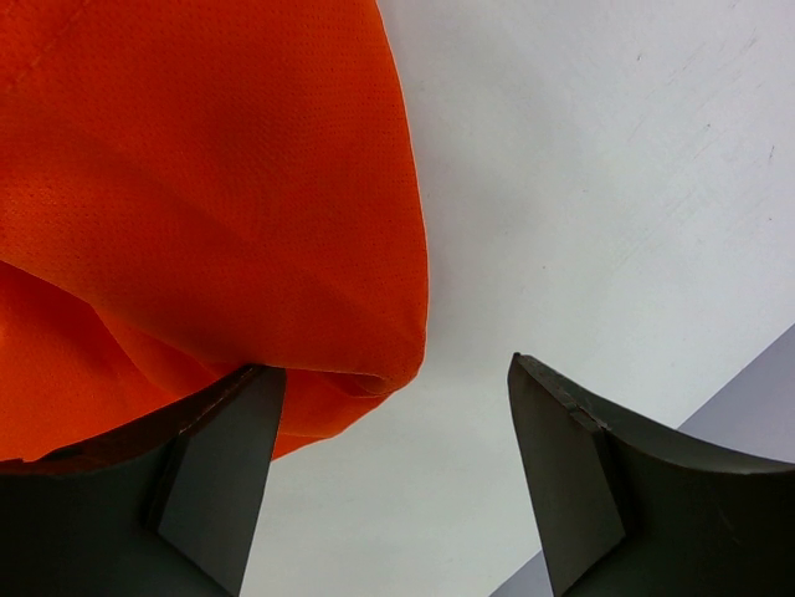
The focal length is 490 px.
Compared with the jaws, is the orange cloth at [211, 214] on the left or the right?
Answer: left
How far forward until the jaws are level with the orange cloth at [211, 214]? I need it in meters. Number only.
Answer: 0.018
